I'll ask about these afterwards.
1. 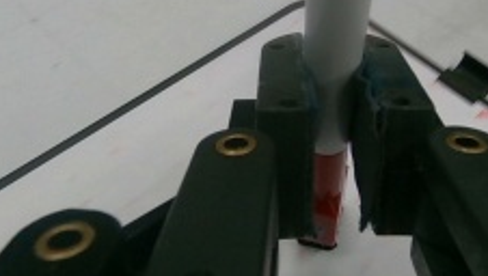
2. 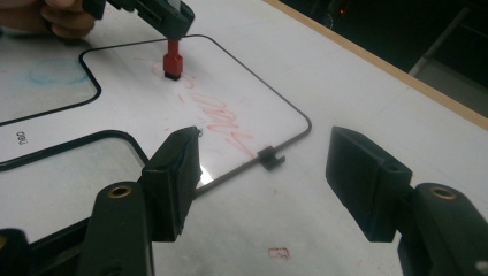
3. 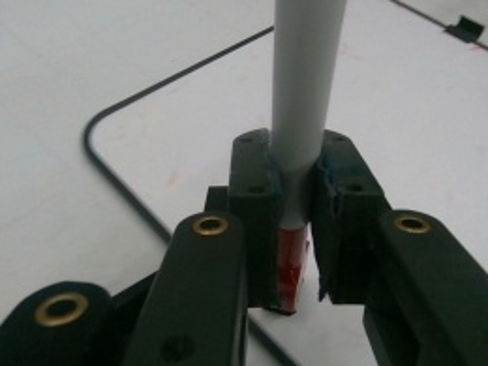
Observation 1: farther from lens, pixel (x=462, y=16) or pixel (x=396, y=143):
pixel (x=462, y=16)
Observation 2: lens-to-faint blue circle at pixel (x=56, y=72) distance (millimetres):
231
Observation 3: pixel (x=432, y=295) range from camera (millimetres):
56
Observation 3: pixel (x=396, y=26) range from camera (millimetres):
234
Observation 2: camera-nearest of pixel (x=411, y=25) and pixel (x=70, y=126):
pixel (x=70, y=126)
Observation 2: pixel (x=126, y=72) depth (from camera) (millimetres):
247
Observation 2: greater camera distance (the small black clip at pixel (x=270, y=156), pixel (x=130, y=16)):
pixel (x=130, y=16)
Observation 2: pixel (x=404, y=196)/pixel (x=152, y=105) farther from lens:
pixel (x=152, y=105)
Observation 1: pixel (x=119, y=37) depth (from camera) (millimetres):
186
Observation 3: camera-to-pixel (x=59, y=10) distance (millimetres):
235
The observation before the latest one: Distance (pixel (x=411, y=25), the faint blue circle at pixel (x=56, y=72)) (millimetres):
1736
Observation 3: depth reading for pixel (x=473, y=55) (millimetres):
220
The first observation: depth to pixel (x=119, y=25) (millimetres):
190
